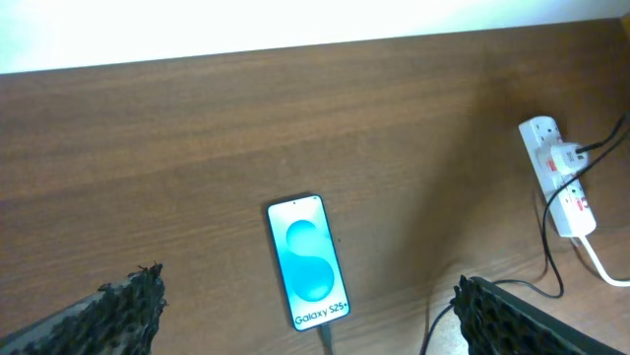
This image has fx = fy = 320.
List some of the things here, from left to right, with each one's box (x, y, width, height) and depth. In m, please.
- smartphone: [267, 195, 82, 136], 0.405 m
- black cable: [319, 323, 15, 32], 0.398 m
- white power strip: [519, 116, 78, 122], 0.519 m

